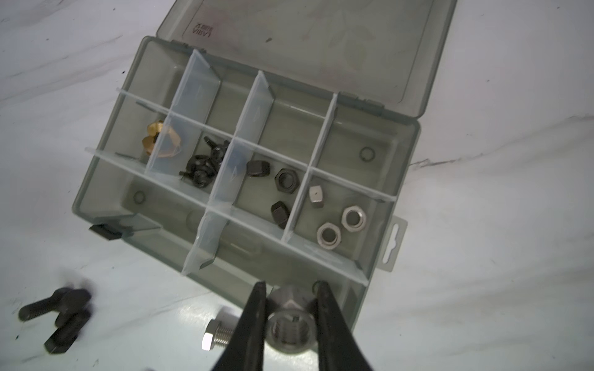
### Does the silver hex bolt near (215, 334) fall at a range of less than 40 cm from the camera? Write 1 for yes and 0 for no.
1

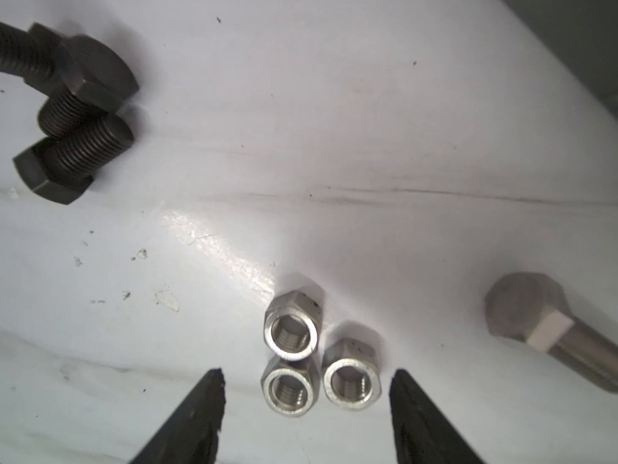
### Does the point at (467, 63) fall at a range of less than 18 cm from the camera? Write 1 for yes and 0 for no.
1

